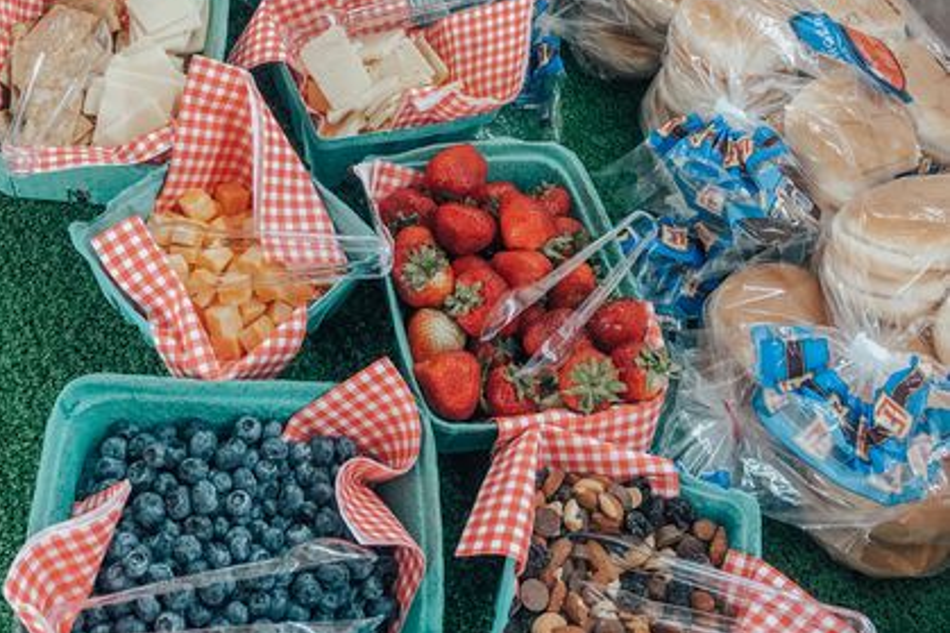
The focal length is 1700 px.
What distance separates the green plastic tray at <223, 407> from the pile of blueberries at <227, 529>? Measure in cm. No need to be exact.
7 cm.

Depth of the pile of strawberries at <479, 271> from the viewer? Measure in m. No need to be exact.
0.99 m.

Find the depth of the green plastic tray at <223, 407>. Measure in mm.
911 mm.

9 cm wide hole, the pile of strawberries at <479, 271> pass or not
No.

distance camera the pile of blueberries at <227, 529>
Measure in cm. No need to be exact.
87 cm.

